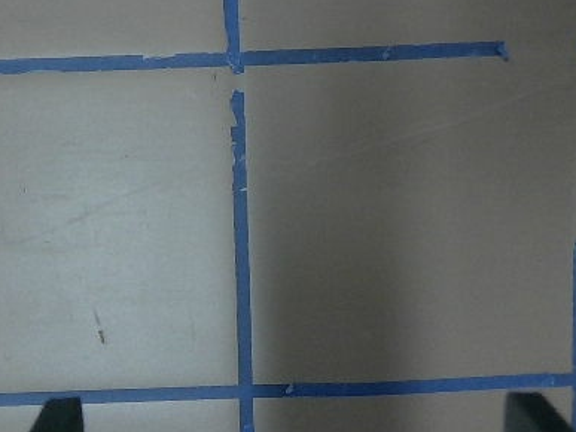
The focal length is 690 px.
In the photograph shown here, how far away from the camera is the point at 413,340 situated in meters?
0.51

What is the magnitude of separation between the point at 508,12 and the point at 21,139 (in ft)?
1.13

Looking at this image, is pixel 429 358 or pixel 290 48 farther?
pixel 429 358

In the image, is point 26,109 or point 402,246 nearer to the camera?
point 26,109

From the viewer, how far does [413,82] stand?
1.558 feet

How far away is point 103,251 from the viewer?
1.583 ft

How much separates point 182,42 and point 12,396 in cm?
28.3

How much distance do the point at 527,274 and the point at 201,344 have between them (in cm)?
23.7

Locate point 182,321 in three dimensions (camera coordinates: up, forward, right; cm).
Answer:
(-7.5, 49.6, -7.6)

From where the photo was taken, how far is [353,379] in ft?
1.68

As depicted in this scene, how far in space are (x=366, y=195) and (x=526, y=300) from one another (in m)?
0.14

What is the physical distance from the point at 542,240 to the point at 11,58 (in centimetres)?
39.1

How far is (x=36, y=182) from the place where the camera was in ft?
1.54

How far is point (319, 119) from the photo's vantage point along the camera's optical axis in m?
0.47

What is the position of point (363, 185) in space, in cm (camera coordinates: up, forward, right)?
(2.2, 48.6, 5.3)

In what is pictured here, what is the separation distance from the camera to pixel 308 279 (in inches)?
19.55

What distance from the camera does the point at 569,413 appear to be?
0.53m

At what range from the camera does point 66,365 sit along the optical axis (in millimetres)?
496

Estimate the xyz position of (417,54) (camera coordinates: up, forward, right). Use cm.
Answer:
(11.1, 47.1, 8.8)

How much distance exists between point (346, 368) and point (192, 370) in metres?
0.11
